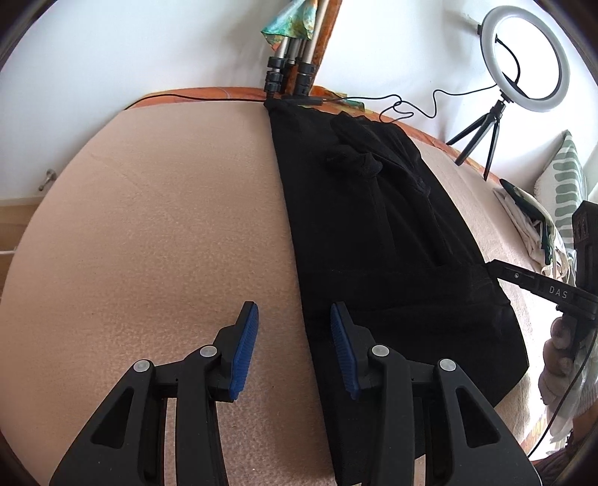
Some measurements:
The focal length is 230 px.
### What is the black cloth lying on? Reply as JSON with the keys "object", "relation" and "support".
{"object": "black cloth", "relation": "on", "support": "beige-pink blanket"}

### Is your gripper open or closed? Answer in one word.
Open

### How far away does the long black garment seen at x=374, y=232 sit from the point where this was shot in millimeters?
About 171 mm.

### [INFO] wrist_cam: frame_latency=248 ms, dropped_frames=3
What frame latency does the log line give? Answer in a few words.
248 ms

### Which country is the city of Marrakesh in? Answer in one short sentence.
Marrakesh is in Morocco.

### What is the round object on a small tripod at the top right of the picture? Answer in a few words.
A ring light

